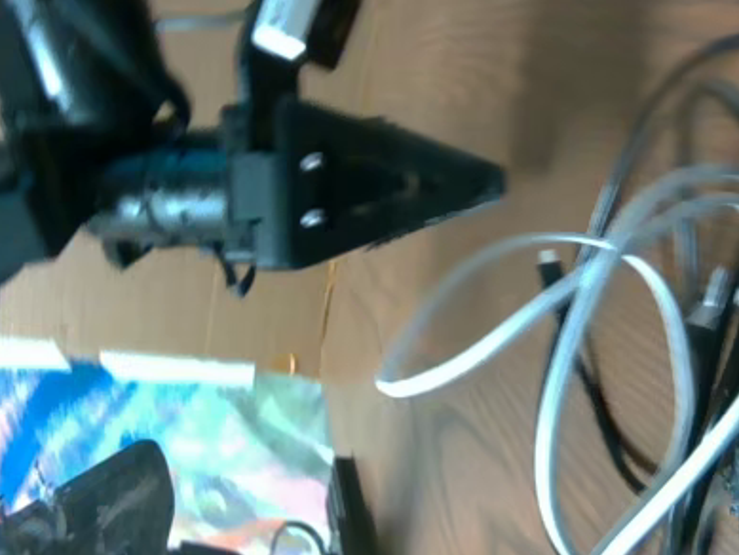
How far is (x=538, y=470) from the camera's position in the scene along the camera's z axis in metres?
0.257

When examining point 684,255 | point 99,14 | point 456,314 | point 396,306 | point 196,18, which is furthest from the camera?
point 196,18

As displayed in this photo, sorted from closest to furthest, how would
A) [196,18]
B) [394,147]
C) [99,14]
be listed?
[394,147], [99,14], [196,18]

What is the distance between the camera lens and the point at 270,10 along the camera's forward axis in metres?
0.254

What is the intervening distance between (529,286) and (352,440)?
437mm

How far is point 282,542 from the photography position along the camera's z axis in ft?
1.858

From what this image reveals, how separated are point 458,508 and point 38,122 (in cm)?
29.4

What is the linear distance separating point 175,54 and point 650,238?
0.824 metres

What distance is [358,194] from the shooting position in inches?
9.50

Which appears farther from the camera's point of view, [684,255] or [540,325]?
[540,325]

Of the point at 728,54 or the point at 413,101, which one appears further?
the point at 413,101

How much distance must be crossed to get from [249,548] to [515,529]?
3.242ft

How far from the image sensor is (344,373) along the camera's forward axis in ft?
2.582

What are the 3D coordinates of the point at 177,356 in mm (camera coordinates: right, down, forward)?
(-304, 127, 1030)

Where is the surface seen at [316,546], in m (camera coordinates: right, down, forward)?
(-0.046, 0.244, 0.570)

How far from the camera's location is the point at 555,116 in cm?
29.7

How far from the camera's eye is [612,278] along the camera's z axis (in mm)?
231

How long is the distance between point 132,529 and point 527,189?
27.3cm

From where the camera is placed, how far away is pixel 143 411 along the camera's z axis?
3.464ft

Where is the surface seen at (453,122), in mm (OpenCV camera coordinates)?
(65, -118, 466)

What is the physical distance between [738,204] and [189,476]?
108.1 cm

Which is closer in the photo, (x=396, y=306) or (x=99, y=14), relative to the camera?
(x=99, y=14)

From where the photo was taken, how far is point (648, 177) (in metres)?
0.216
